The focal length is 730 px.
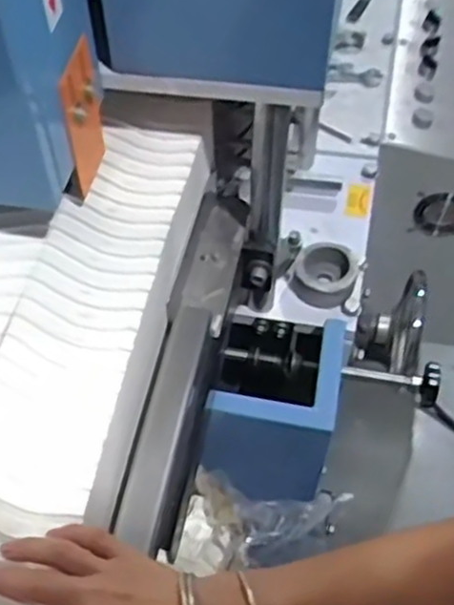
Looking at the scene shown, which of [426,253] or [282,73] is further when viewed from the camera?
[426,253]

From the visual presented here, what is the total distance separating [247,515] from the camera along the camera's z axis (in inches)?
32.77

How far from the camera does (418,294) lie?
1.095 metres

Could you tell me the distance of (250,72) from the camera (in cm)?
81.5

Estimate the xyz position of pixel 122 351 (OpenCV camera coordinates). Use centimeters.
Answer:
(-8.6, 4.1, 59.3)

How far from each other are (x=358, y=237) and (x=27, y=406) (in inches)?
24.51

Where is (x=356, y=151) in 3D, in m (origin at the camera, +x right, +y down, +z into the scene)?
(0.190, -0.222, 1.136)

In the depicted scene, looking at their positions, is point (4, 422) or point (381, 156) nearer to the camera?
point (4, 422)

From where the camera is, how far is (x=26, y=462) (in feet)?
1.730

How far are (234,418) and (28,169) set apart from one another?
36.6 centimetres

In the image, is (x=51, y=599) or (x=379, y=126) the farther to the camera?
(x=379, y=126)

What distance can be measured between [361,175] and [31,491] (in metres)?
0.736

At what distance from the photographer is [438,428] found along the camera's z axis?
5.374 feet

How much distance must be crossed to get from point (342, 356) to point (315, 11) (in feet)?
1.343

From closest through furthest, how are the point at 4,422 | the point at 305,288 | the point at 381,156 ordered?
1. the point at 4,422
2. the point at 305,288
3. the point at 381,156

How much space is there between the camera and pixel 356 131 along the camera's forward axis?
114.8 centimetres

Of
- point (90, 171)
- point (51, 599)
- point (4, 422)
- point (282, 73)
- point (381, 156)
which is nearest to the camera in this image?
point (51, 599)

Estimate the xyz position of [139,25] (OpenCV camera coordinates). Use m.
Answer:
(-0.092, -0.284, 0.778)

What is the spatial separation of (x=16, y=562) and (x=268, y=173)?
0.467 m

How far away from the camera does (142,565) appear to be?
0.460 m

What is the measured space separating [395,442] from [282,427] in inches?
34.81

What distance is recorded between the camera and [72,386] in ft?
1.874

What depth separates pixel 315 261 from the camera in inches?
37.96
